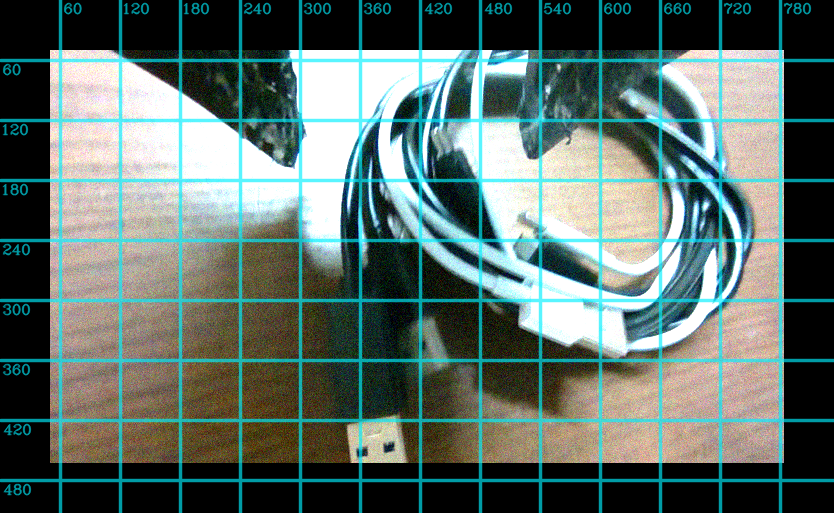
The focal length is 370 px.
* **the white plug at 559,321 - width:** 1.1 centimeters
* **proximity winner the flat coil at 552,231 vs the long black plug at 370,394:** the long black plug
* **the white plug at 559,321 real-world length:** 1.6 centimeters
